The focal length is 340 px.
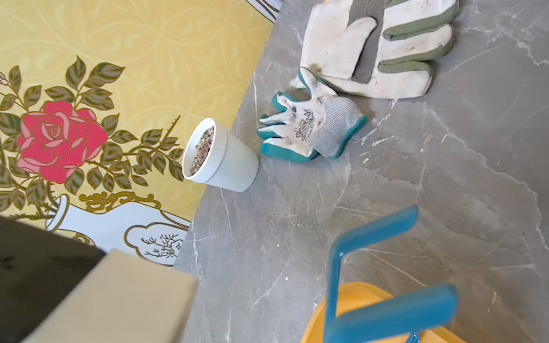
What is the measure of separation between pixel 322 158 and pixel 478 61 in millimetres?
197

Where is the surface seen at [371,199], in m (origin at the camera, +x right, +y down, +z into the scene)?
(0.105, 0.029, 0.352)

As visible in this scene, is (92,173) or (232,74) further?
(232,74)

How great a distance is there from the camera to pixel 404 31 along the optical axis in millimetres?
388

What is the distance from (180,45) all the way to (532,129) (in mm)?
596

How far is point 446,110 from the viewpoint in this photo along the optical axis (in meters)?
0.32

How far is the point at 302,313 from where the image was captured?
1.198ft

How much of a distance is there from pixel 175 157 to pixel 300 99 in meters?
0.30

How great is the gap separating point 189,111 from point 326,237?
429 millimetres

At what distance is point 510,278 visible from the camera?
22.5 centimetres

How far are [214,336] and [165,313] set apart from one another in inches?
18.04

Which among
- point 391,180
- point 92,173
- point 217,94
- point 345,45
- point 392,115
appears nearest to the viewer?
point 391,180

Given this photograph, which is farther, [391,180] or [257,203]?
[257,203]

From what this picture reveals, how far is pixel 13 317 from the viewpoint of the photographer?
5.6 cm

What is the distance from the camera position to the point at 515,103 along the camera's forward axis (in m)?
0.27

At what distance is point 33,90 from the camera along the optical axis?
0.57 metres

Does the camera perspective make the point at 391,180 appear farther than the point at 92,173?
No

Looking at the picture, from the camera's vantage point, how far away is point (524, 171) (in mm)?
247

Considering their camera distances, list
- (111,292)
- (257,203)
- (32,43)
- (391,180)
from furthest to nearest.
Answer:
(32,43)
(257,203)
(391,180)
(111,292)

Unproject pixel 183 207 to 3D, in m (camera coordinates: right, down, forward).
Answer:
(-0.180, 0.072, 0.714)

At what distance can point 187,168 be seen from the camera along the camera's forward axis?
21.25 inches

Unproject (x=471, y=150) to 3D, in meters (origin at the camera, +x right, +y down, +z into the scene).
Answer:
(0.176, -0.017, 0.287)

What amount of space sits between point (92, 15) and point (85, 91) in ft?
0.36
